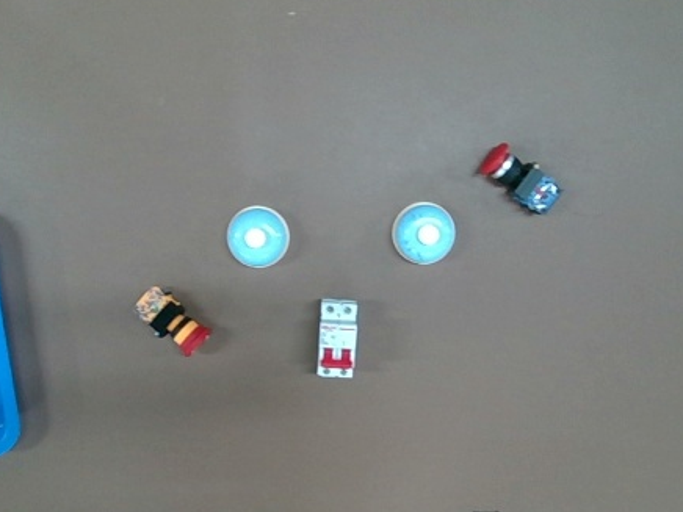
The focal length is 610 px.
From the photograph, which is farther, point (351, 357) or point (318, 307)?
point (318, 307)

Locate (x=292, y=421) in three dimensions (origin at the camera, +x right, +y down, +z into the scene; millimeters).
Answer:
(-55, 184, 657)

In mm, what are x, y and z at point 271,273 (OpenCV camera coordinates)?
(-74, 19, 643)

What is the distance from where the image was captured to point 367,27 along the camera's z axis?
62.3 centimetres

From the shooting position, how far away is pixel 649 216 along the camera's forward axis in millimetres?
641

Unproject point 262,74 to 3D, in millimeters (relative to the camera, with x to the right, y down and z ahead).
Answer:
(-80, -182, 626)

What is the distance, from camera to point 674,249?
64.4 centimetres

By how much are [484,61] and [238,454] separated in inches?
19.34

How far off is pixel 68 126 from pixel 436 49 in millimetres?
383

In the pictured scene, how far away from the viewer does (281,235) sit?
0.60m

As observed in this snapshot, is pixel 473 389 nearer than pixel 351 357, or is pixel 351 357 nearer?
pixel 351 357

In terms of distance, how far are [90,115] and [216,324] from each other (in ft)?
0.82

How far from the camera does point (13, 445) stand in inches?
25.83

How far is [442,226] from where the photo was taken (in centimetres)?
60.5

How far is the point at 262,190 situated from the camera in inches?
25.03

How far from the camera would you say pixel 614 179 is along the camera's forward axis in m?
0.64

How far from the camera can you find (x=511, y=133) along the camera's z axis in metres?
0.63

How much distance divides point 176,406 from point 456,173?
39.2 centimetres

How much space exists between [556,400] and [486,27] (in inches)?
15.67

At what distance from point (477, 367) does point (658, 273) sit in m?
0.22
